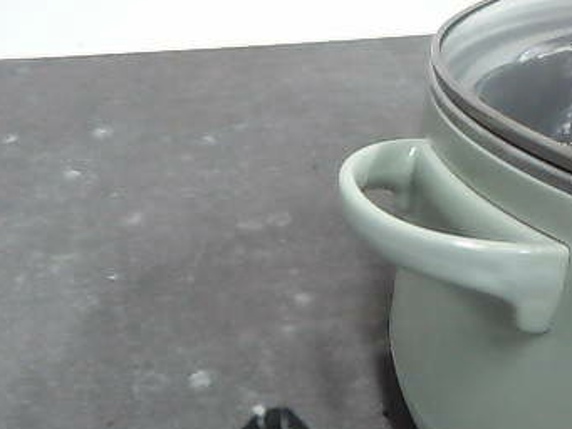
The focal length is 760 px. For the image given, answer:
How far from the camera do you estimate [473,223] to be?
20.3 cm

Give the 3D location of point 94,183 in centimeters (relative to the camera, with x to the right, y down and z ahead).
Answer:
(-12.3, -2.0, 49.0)

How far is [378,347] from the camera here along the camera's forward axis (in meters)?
0.338

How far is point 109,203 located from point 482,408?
300 millimetres

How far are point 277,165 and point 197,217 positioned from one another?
8.5cm

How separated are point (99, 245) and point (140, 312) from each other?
7.2 centimetres

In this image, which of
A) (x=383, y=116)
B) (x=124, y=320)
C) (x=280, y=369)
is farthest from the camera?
(x=383, y=116)

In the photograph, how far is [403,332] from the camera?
0.892 ft

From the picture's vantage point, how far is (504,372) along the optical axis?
0.209m

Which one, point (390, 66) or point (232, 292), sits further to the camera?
point (390, 66)

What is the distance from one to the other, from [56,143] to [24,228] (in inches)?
4.87

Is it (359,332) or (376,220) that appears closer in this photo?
(376,220)

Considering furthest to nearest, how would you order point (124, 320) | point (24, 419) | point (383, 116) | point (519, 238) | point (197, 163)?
point (383, 116) → point (197, 163) → point (124, 320) → point (24, 419) → point (519, 238)

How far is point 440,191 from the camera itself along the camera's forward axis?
21.9 centimetres

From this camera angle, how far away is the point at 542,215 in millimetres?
186

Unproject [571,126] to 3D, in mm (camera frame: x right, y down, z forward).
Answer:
(120, -37, 329)

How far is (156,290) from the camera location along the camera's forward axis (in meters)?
0.380

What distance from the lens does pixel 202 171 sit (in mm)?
503

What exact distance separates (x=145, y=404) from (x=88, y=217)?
0.562 ft

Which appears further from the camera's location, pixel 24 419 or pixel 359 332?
pixel 359 332

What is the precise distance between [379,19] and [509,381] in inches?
23.98

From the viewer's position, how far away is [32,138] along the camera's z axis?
0.556 m

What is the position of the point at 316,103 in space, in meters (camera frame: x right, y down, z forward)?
(0.024, -0.087, 0.610)
